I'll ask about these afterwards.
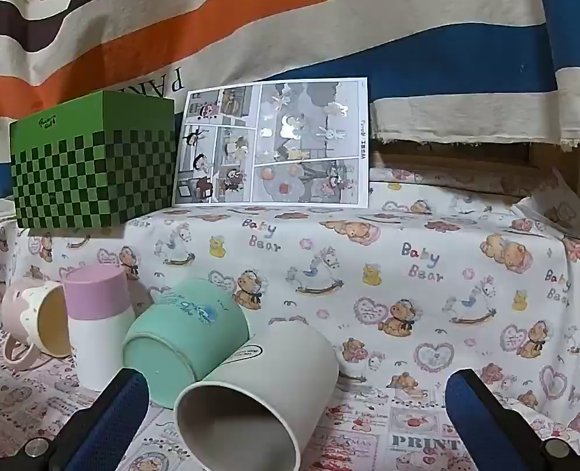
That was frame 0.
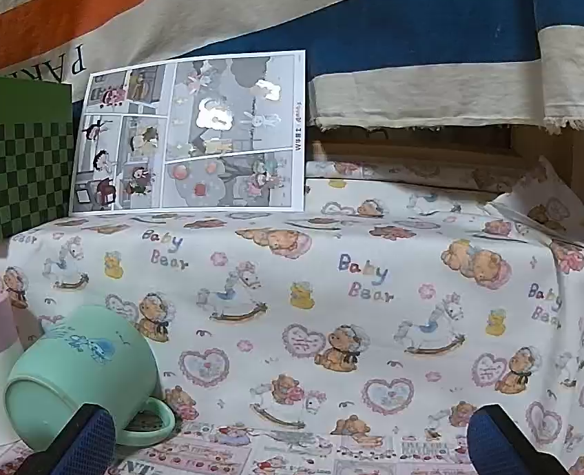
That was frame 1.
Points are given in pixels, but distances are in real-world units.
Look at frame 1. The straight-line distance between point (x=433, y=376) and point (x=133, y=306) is 22cm.
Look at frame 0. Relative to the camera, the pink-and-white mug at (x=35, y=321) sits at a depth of 30cm.
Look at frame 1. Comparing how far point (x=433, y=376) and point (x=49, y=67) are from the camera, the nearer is point (x=433, y=376).
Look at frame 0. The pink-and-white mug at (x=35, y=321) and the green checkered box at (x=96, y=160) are 18cm apart.
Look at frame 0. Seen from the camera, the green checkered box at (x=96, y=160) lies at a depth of 30cm.
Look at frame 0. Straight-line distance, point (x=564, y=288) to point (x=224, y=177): 37cm.
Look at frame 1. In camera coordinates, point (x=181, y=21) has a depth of 38cm.
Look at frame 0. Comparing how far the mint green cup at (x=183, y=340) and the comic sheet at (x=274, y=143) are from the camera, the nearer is the mint green cup.
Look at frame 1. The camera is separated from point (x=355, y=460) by 26cm.
